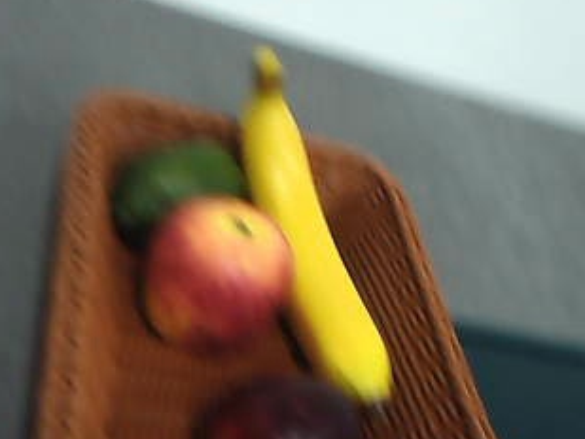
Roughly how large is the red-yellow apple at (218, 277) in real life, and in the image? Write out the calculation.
Physical span ≈ 7.1 cm
Opposite edges: (218, 197), (218, 349)
Span in the image = 349 − 197 = 152 px
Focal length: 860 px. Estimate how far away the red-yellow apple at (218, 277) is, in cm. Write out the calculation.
Distance from the camera = focal length × physical span ÷ span in the image = 860 × 7.1 ÷ 152 = 40.2 cm
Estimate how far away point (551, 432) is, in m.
0.493
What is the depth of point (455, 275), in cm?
58.0
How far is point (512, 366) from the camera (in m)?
0.524
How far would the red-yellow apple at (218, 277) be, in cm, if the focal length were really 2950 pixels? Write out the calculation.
Distance from the camera = focal length × physical span ÷ span in the image = 2950 × 7.1 ÷ 152 = 137.8 cm
